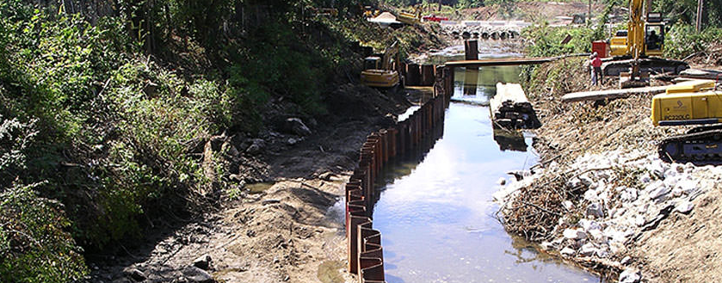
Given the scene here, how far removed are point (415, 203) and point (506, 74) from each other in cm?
3016

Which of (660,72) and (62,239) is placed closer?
(62,239)

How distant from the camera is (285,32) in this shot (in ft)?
83.5

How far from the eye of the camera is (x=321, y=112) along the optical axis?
2350 centimetres

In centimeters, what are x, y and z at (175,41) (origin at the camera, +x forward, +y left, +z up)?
(2352, 636, 342)

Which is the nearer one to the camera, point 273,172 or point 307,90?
point 273,172

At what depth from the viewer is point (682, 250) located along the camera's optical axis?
36.6 feet

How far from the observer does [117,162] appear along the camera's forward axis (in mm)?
12592

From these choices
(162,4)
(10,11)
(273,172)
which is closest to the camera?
(10,11)

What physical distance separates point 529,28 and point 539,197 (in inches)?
2514

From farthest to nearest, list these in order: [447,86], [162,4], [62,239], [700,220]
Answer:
1. [447,86]
2. [162,4]
3. [700,220]
4. [62,239]

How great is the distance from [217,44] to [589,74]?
14.8 metres

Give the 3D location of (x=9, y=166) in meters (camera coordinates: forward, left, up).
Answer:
(10.20, 5.21, -0.37)

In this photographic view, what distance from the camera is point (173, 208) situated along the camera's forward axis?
13588 millimetres

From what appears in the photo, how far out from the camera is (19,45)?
43.3 feet

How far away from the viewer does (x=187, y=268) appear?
1107cm

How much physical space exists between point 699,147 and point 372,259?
7858mm

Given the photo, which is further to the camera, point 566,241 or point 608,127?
point 608,127

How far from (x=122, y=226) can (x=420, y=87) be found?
2427 centimetres

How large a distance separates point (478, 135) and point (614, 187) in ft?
37.4

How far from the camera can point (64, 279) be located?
8339mm

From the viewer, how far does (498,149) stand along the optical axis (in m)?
22.5

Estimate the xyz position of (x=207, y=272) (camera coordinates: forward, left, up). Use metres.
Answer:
(11.22, 2.50, -2.13)
